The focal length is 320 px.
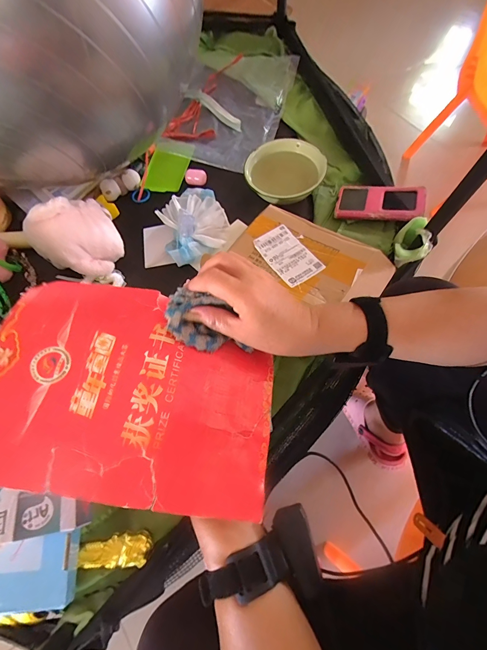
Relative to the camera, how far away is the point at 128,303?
0.342m

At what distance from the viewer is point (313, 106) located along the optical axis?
0.792 meters

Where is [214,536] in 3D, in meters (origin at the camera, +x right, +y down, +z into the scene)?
(-0.026, 0.193, 0.290)

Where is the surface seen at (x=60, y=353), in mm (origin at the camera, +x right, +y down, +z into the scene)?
(-178, 28, 309)

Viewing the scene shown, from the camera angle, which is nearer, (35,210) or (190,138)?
(35,210)

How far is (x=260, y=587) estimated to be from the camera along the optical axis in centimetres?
26.8

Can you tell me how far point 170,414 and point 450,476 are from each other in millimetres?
386

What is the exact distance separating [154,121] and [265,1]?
1573mm

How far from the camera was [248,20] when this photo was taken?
0.922 meters

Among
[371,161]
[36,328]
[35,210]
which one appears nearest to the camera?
[36,328]

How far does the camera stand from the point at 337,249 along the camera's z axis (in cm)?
57.0

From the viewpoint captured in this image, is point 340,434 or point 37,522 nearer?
point 37,522

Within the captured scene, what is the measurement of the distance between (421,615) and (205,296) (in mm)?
410

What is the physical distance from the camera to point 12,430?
0.280 meters

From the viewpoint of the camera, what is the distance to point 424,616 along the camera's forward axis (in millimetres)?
336

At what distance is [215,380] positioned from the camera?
0.331m

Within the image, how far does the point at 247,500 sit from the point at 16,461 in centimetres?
20.3

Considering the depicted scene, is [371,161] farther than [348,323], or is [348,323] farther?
[371,161]

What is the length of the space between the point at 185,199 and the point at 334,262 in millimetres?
353

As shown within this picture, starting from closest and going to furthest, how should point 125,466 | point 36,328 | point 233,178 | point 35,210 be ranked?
point 125,466 < point 36,328 < point 35,210 < point 233,178

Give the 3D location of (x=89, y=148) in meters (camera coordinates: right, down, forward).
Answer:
(-0.309, -0.353, 0.637)

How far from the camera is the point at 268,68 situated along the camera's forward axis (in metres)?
0.850

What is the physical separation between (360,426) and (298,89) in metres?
0.874
